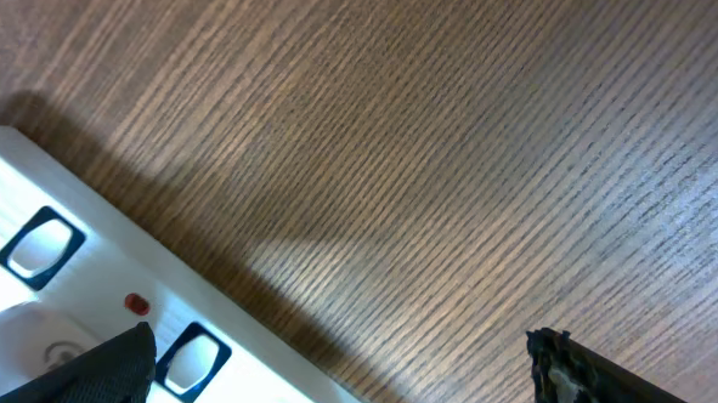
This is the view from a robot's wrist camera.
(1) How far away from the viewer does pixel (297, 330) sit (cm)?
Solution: 14 centimetres
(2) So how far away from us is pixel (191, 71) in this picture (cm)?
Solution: 12 centimetres
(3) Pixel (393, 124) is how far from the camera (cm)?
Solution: 12 centimetres
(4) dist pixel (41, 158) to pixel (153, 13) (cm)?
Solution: 6 centimetres
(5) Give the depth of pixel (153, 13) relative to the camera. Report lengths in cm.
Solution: 12 centimetres
